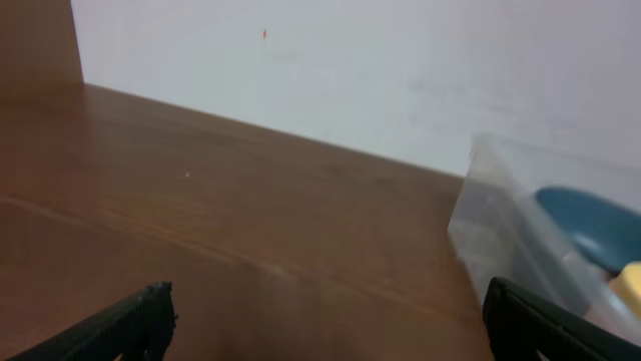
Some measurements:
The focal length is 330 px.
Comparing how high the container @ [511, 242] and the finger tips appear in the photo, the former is higher.
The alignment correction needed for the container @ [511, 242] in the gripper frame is 7.0 inches to the right and 4.4 inches down.
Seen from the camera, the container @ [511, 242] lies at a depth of 11.9 inches.
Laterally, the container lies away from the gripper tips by 7.0 inches to the right.
